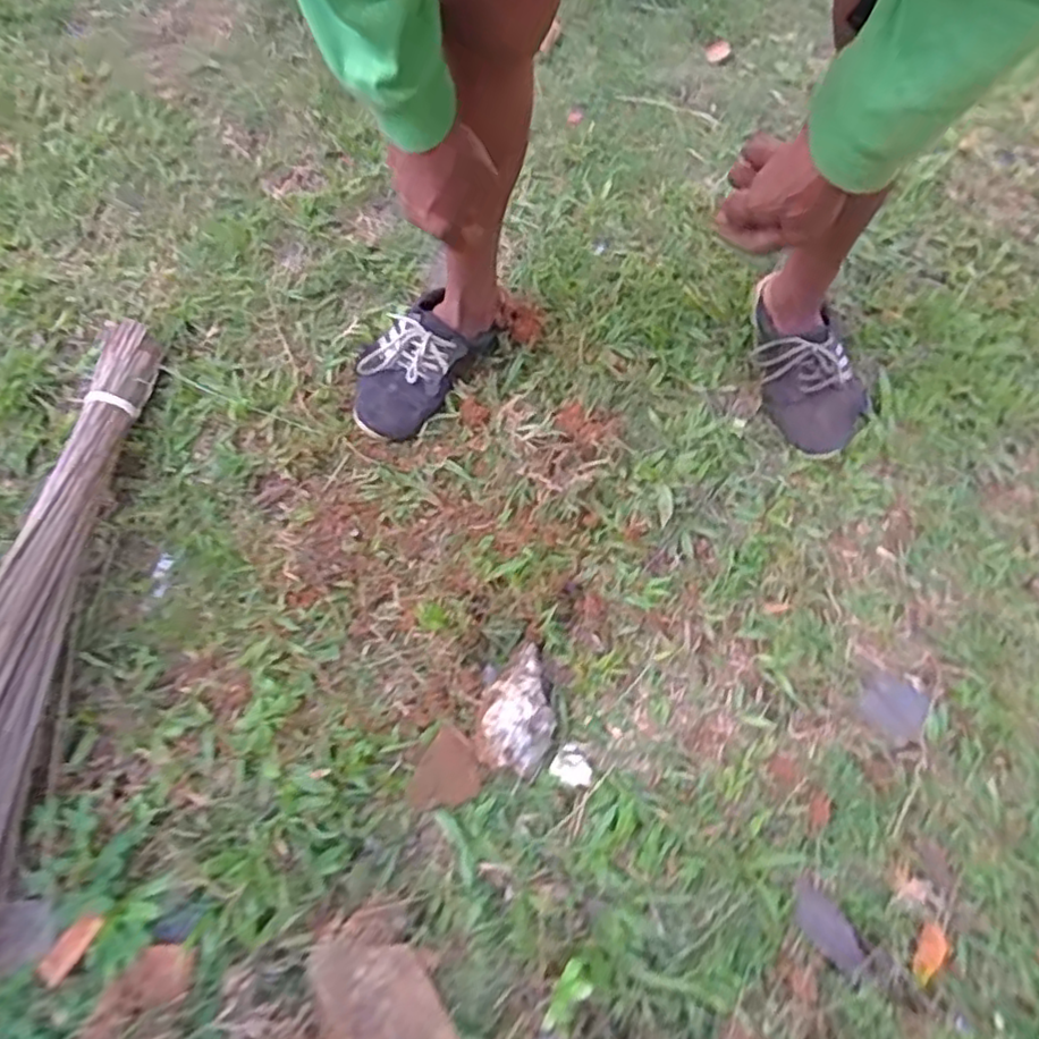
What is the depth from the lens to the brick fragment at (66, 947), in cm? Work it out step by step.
Opposite edges: (100, 915), (46, 985)
Physical size across the line of sight ≈ 7.4 cm
Apparent size = √((100 - 46)² + (985 - 915)²) = 88 px
Focal length ≈ 710 px
Distance from the camera = focal length · physical size / apparent size = 710 · 7.4 / 88 = 59.7 cm
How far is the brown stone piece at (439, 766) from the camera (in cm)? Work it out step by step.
Opposite edges: (444, 724), (444, 806)
Physical size across the line of sight ≈ 8.3 cm
Apparent size = 806 - 724 = 82 px
Distance from the camera = focal length · physical size / apparent size = 710 · 8.3 / 82 = 71.9 cm
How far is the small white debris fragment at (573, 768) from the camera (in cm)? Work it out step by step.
Opposite edges: (573, 742), (574, 788)
Physical size across the line of sight ≈ 4.7 cm
Apparent size = √((574 - 573)² + (788 - 742)²) = 46 px
Distance from the camera = focal length · physical size / apparent size = 710 · 4.7 / 46 = 72.5 cm
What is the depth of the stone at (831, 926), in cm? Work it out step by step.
Opposite edges: (795, 892), (865, 966)
Physical size across the line of sight ≈ 9.7 cm
Apparent size = √((865 - 795)² + (966 - 892)²) = 102 px
Distance from the camera = focal length · physical size / apparent size = 710 · 9.7 / 102 = 67.5 cm
